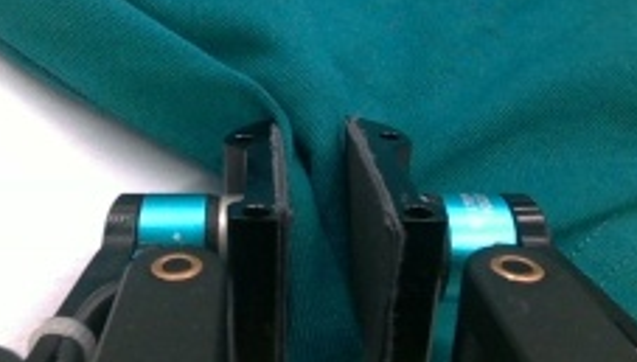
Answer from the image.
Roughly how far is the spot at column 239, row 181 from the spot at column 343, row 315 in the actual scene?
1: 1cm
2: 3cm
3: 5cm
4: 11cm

2: 3cm

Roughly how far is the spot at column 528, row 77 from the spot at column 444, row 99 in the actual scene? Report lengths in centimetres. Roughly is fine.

2cm

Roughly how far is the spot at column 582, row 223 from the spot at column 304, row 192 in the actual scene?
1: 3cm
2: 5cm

2: 5cm

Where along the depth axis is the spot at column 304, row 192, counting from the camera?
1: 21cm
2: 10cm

2: 10cm

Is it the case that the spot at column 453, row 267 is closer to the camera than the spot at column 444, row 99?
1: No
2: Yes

2: Yes

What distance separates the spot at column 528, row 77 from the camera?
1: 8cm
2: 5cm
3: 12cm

3: 12cm

